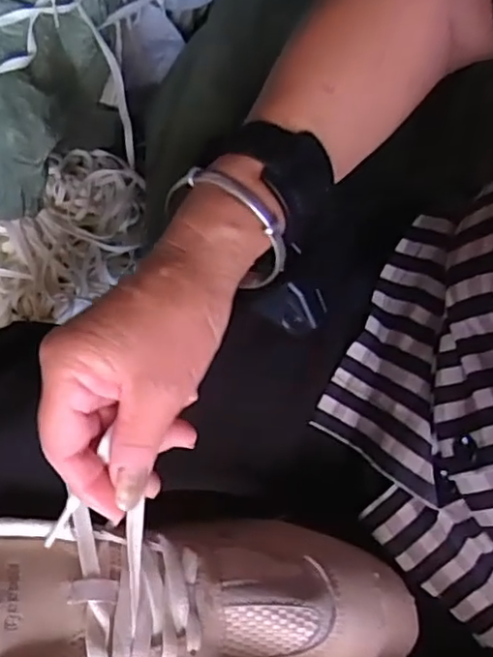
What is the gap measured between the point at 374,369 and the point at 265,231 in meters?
0.136

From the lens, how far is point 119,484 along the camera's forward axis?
26.9cm

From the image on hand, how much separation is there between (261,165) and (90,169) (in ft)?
1.875

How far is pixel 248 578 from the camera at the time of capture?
295 mm

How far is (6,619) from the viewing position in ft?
0.811

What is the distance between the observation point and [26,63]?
582mm

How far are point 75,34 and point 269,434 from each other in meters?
0.476

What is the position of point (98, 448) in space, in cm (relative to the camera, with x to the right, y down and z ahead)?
(-7.1, 5.8, 28.1)

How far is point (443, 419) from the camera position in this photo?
0.320 m

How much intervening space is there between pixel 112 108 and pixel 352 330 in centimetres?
46.8

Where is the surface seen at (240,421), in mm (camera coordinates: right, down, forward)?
(-6, 53, 343)

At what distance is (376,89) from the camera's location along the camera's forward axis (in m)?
0.325

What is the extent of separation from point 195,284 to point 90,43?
476mm

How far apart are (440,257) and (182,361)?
19.0cm

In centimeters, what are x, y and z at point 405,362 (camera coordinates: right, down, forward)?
(8.2, 2.2, 36.0)

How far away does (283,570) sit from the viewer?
0.303 meters

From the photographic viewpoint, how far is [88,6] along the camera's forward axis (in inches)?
24.31

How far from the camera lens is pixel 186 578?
0.291 meters
